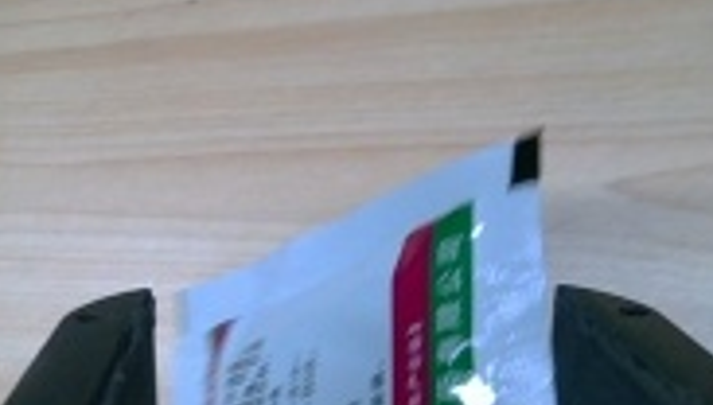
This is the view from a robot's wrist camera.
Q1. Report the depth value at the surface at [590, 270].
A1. Roughly 15.8 centimeters.

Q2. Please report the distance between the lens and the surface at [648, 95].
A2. Roughly 17.4 centimeters.

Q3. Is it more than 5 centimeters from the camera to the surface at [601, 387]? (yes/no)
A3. Yes.

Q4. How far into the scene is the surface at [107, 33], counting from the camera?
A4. Roughly 21.9 centimeters.

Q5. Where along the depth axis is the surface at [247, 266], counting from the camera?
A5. Roughly 16.5 centimeters.

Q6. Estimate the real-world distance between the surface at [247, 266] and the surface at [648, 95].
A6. Roughly 8.6 centimeters.

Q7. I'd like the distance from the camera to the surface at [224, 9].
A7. Roughly 21.3 centimeters.

